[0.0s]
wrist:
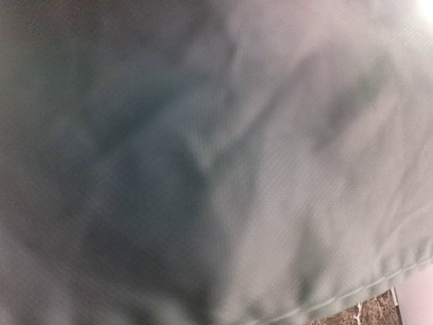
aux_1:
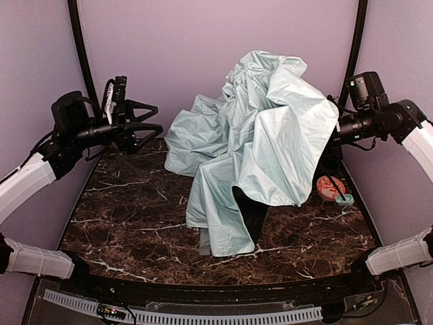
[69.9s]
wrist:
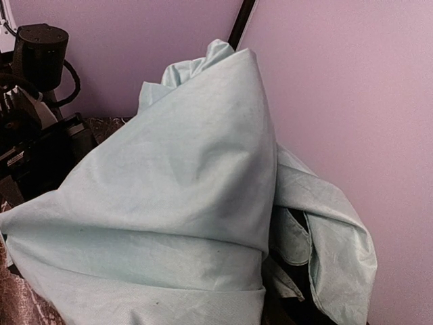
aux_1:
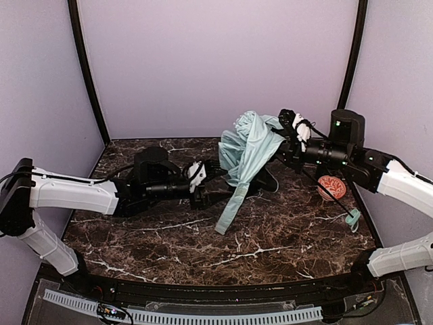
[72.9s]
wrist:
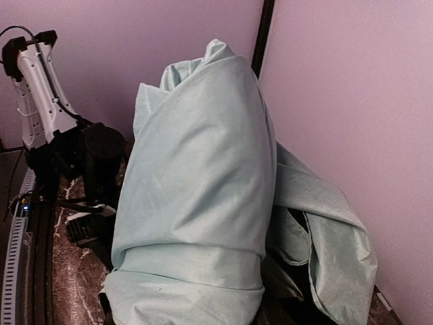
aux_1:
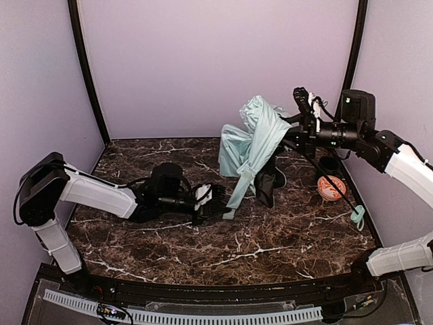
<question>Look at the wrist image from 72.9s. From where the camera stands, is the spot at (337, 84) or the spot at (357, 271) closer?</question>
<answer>the spot at (357, 271)</answer>
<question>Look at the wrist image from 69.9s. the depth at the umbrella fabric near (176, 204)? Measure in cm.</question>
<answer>6.0 cm</answer>
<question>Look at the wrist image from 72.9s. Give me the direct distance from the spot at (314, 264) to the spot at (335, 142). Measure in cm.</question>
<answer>58.8 cm</answer>
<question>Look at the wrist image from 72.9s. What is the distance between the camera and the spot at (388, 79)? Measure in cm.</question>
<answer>39.7 cm</answer>
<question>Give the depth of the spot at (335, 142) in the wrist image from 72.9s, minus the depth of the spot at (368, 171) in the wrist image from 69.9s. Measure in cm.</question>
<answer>12.3 cm</answer>
